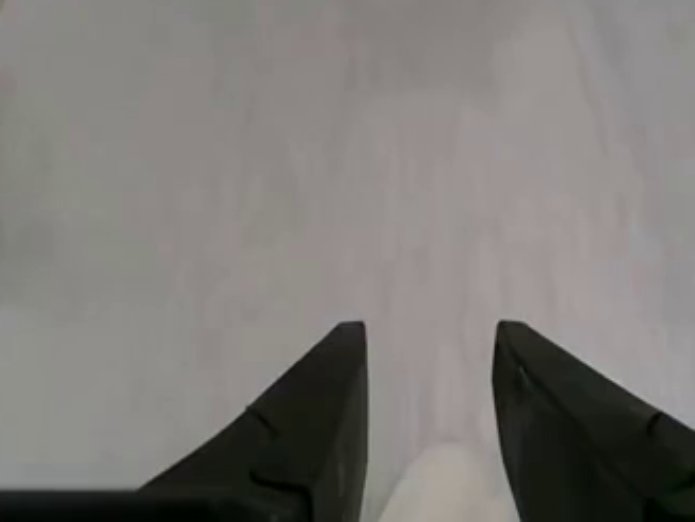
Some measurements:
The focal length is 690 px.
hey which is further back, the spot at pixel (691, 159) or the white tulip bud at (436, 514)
spot at pixel (691, 159)
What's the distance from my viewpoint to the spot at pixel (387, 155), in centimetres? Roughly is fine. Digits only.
26
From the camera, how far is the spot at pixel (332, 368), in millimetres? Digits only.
86
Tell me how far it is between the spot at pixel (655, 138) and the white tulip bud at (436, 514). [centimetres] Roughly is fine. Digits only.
16
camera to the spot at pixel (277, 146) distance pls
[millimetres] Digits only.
265
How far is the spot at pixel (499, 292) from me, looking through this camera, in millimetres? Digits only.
227
